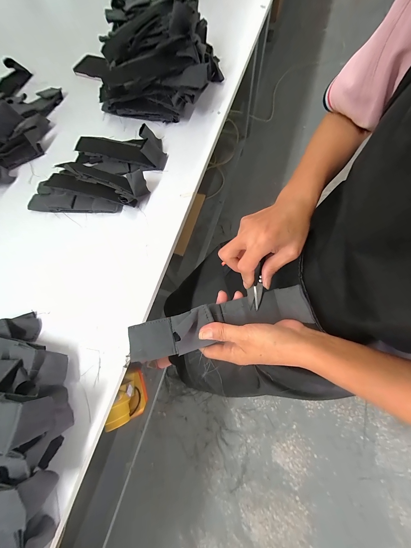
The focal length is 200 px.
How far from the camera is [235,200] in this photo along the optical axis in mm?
1431

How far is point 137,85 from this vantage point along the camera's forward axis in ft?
1.462

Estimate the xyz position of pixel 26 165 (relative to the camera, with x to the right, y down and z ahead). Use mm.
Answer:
(-449, -271, 512)

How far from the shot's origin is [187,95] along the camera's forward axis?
0.452 m

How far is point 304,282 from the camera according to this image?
0.316 m

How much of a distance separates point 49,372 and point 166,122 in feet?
1.826

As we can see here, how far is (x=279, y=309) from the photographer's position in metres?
0.254

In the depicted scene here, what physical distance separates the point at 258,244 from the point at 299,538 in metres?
1.291

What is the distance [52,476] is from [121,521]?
966 millimetres

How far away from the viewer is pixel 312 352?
7.63 inches

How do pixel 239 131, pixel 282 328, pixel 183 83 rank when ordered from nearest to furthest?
pixel 282 328, pixel 183 83, pixel 239 131

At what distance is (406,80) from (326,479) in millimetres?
1288

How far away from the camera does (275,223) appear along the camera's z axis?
225mm

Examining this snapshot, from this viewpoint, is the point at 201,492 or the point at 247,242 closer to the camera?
the point at 247,242

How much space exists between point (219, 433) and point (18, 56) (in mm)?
2167

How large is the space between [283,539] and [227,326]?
1.208 meters

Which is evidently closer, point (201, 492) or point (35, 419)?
point (35, 419)

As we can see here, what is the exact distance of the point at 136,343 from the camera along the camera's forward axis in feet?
0.813

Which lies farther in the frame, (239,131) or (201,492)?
(239,131)

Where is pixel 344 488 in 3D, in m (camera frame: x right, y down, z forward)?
(0.586, 0.902, 0.861)

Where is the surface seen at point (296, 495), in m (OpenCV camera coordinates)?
(0.382, 0.931, 0.857)

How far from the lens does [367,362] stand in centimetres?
19.6

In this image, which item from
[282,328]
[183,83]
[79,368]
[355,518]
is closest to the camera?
[282,328]
